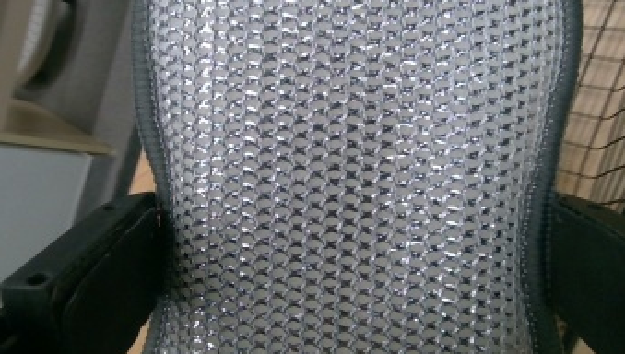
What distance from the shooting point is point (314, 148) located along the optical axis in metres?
0.07

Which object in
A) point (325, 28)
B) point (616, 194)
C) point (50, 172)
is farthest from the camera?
point (50, 172)

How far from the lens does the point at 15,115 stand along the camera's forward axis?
54.63 inches

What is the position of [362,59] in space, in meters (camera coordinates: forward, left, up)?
(0.075, -0.009, 0.022)

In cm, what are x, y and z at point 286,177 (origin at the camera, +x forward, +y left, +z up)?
(7.6, 0.5, 0.0)

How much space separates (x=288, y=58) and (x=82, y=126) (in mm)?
1663

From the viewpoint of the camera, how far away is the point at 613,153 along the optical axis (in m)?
0.19

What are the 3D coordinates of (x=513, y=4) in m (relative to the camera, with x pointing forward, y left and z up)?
(0.076, -0.037, 0.032)

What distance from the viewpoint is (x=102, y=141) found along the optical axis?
1414mm

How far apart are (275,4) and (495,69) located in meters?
0.04

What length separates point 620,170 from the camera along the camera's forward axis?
186mm

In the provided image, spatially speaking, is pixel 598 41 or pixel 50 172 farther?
pixel 50 172

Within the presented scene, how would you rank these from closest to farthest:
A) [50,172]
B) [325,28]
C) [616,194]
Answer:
[325,28] → [616,194] → [50,172]

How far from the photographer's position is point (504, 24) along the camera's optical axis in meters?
0.07

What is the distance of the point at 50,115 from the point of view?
1.53 meters

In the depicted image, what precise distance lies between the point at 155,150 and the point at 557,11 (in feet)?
0.27

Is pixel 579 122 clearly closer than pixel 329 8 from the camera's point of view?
No

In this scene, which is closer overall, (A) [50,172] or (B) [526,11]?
(B) [526,11]

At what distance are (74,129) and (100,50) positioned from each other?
0.31m

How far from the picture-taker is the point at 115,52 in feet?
4.62

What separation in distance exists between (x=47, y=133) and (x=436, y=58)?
4.859ft

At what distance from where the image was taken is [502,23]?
0.247ft

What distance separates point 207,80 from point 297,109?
18 millimetres
